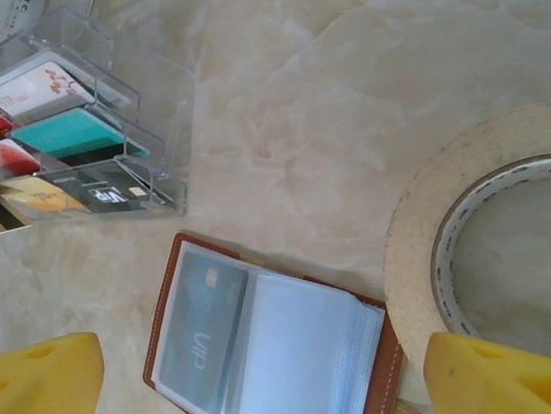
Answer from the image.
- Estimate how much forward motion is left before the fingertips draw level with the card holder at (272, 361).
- Around 8.3 cm forward.
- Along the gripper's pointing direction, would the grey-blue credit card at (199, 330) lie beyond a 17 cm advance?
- Nope
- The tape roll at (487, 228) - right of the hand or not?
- Yep
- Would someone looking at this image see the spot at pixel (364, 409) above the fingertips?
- Nope.
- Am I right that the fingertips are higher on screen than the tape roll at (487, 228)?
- Nope.
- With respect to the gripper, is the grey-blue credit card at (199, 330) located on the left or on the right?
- That's left.
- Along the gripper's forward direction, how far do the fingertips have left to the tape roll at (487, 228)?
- That'd be 7.9 cm.
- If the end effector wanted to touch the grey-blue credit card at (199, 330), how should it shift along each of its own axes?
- Go 3.8 cm left, 10.1 cm down and 11.4 cm forward.
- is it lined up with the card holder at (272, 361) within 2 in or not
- Nope
